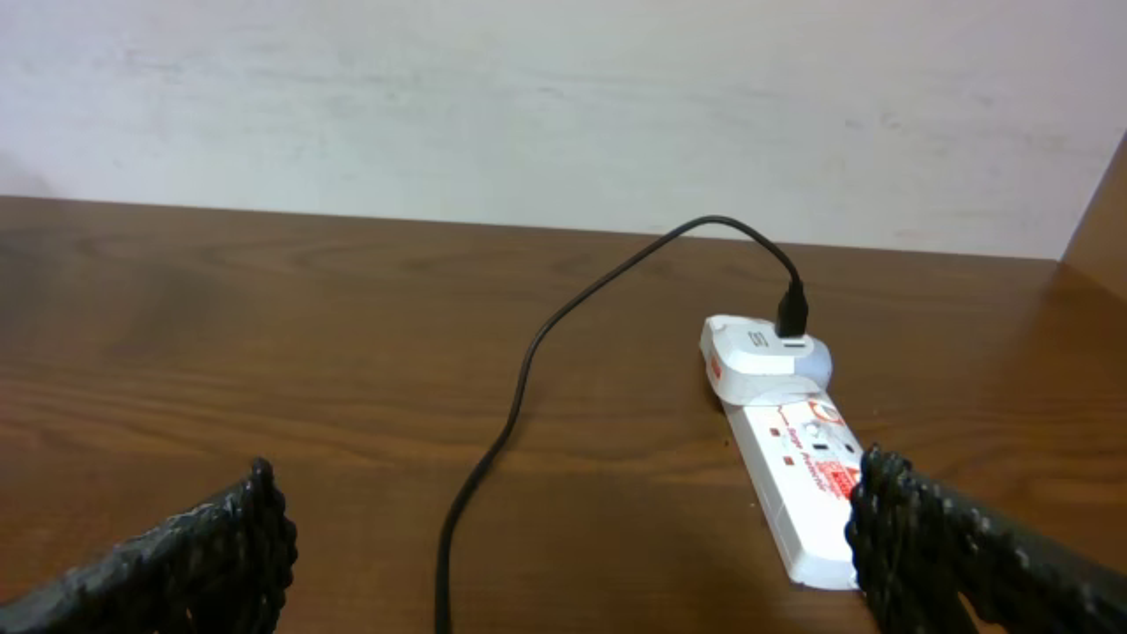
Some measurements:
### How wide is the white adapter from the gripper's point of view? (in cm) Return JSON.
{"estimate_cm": 6.1}

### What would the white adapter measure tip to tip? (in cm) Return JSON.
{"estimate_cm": 15.3}

